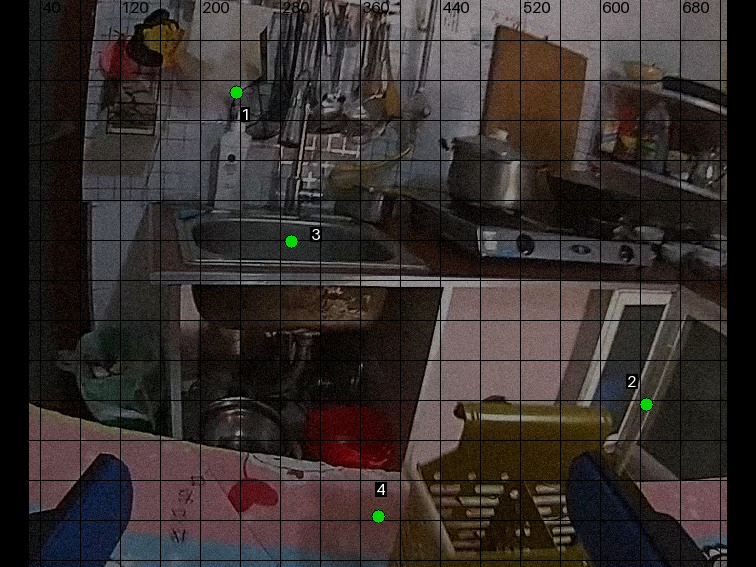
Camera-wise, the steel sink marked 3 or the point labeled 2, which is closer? The steel sink marked 3
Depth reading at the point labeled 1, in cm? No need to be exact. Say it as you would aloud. One hundred thirty-five centimetres
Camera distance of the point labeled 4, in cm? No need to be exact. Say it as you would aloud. Forty-one centimetres
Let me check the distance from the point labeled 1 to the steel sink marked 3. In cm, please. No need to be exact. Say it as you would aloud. Forty-nine centimetres
